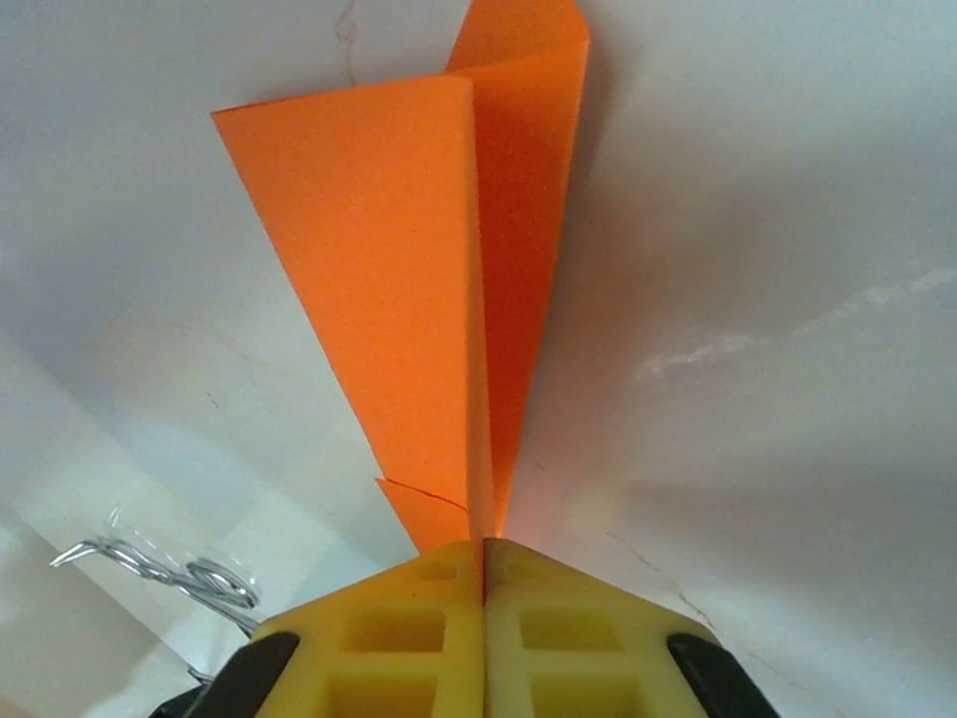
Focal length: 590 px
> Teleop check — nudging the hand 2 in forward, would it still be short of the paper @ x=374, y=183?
no
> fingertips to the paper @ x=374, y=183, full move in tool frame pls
left by 0.018 m, up by 0.055 m and forward by 0.031 m
